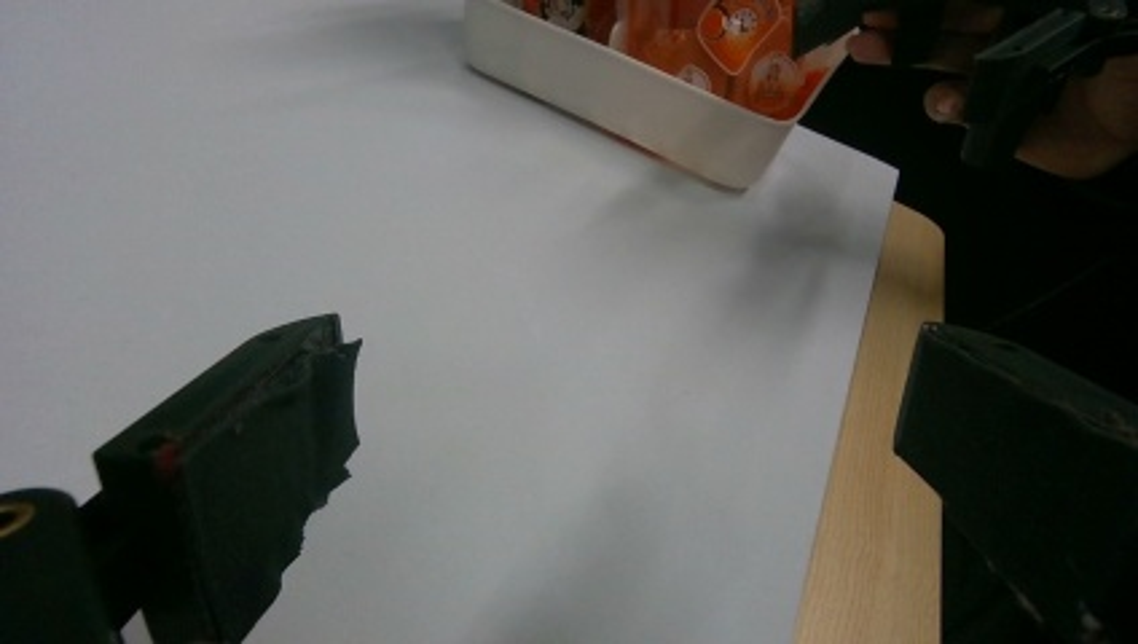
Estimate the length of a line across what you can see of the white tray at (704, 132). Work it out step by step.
Physical size ≈ 20.5 cm
Opposite edges: (464, 35), (771, 157)
Size in pixels = √((771 - 464)² + (157 - 35)²) = 330 px
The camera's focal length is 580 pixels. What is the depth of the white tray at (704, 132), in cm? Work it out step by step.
Distance from the camera = focal length × physical size / size in pixels = 580 × 20.5 / 330 = 36.0 cm
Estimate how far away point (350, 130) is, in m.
0.296
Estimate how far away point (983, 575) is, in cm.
7.1
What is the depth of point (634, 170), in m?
0.349
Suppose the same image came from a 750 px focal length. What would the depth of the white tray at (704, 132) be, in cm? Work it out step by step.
Distance from the camera = focal length × physical size / size in pixels = 750 × 20.5 / 330 = 46.6 cm
